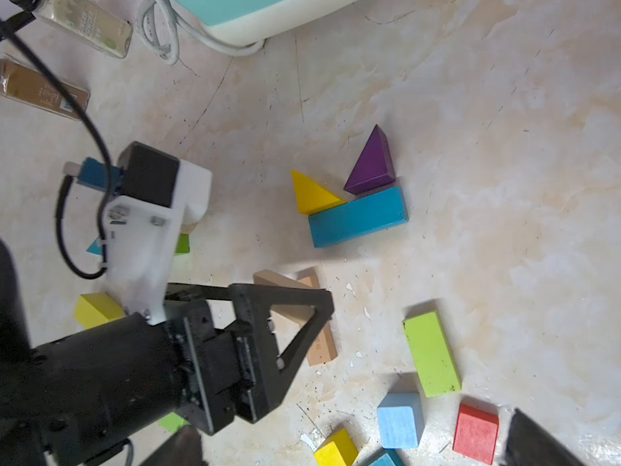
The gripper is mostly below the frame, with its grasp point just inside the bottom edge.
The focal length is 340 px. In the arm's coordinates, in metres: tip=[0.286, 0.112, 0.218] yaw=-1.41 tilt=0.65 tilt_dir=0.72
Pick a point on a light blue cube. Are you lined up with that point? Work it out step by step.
Light blue cube: pixel (399, 411)
Going straight down, the gripper lands at: (451, 334)
Gap right in the image ≈ -0.037 m
Gap up in the image ≈ -0.056 m
Image right, in the arm's axes = (cos(yaw), sin(yaw)) = (cos(-1.41), sin(-1.41)) = (0.160, -0.987)
Image up, in the arm's axes = (-sin(yaw), cos(yaw)) = (0.987, 0.160)
Move = gap right × image right + gap up × image up = -0.037 × (0.160, -0.987) + (-0.056) × (0.987, 0.160) = (-0.061, 0.028) m
Target = tip + move = (0.286, 0.112) + (-0.061, 0.028) = (0.225, 0.140) m
Distance to move = √((-0.061)² + 0.028²) = 0.067 m
Lined up (within 0.02 m)? 0.067 ≥ 0.02, so no
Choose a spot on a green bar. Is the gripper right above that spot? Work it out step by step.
Green bar: pixel (422, 329)
Going straight down, the gripper lands at: (451, 334)
Gap right in the image ≈ -0.021 m
Gap up in the image ≈ 0.004 m
Image right, in the arm's axes = (cos(yaw), sin(yaw)) = (cos(-1.41), sin(-1.41)) = (0.160, -0.987)
Image up, in the arm's axes = (-sin(yaw), cos(yaw)) = (0.987, 0.160)
Move = gap right × image right + gap up × image up = -0.021 × (0.160, -0.987) + 0.004 × (0.987, 0.160) = (0.001, 0.021) m
Target = tip + move = (0.286, 0.112) + (0.001, 0.021) = (0.287, 0.133) m
Distance to move = √(0.001² + 0.021²) = 0.021 m
Lined up (within 0.02 m)? 0.021 ≥ 0.02, so no
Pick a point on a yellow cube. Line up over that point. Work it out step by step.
Yellow cube: pixel (335, 457)
Going straight down, the gripper lands at: (451, 334)
Gap right in the image ≈ -0.096 m
Gap up in the image ≈ -0.101 m
Image right, in the arm's axes = (cos(yaw), sin(yaw)) = (cos(-1.41), sin(-1.41)) = (0.160, -0.987)
Image up, in the arm's axes = (-sin(yaw), cos(yaw)) = (0.987, 0.160)
Move = gap right × image right + gap up × image up = -0.096 × (0.160, -0.987) + (-0.101) × (0.987, 0.160) = (-0.115, 0.079) m
Target = tip + move = (0.286, 0.112) + (-0.115, 0.079) = (0.171, 0.191) m
Distance to move = √((-0.115)² + 0.079²) = 0.140 m
Already lined up (within 0.02 m)? 0.140 ≥ 0.02, so no
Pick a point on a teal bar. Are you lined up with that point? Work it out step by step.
Teal bar: pixel (378, 211)
Going straight down, the gripper lands at: (451, 334)
Gap right in the image ≈ -0.058 m
Gap up in the image ≈ 0.099 m
Image right, in the arm's axes = (cos(yaw), sin(yaw)) = (cos(-1.41), sin(-1.41)) = (0.160, -0.987)
Image up, in the arm's axes = (-sin(yaw), cos(yaw)) = (0.987, 0.160)
Move = gap right × image right + gap up × image up = -0.058 × (0.160, -0.987) + 0.099 × (0.987, 0.160) = (0.088, 0.073) m
Target = tip + move = (0.286, 0.112) + (0.088, 0.073) = (0.374, 0.185) m
Distance to move = √(0.088² + 0.073²) = 0.114 m
Lined up (within 0.02 m)? 0.114 ≥ 0.02, so no
